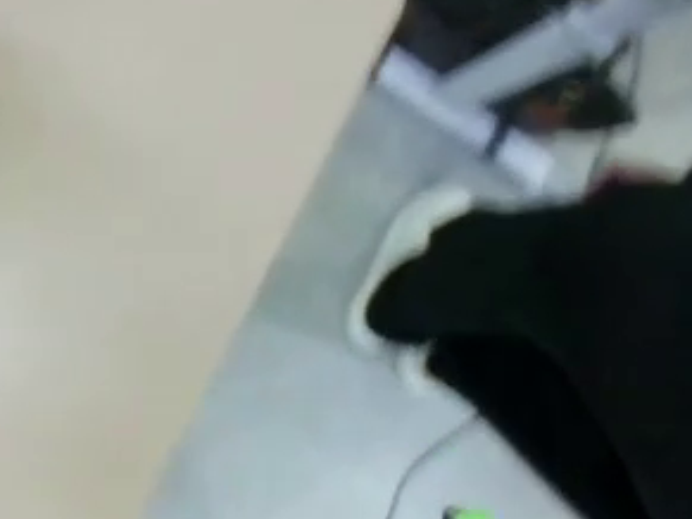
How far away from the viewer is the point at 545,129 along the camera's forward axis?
1325 mm

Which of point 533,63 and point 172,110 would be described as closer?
point 172,110

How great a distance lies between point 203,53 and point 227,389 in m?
0.893

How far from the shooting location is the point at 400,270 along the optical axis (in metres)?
1.116

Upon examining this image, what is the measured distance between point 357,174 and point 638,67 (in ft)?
1.907

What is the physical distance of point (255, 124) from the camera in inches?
14.09

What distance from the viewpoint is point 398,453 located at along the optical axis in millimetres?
1271

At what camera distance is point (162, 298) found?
34.5 cm

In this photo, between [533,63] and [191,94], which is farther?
[533,63]

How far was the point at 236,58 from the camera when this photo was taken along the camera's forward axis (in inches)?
14.05

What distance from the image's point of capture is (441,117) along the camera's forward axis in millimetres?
1315

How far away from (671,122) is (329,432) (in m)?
0.823

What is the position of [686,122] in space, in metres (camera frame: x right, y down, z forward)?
(0.626, -0.248, 1.489)

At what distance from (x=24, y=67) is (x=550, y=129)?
1.096m

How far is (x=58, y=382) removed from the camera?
1.086ft

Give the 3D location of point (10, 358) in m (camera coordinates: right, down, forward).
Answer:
(-0.134, 0.040, 0.326)

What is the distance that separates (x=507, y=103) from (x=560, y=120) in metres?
0.084

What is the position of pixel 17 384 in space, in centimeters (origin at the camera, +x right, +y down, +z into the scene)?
(-13.1, 5.0, 32.6)

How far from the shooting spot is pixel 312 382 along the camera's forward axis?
1.234m

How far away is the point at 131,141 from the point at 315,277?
0.903 meters
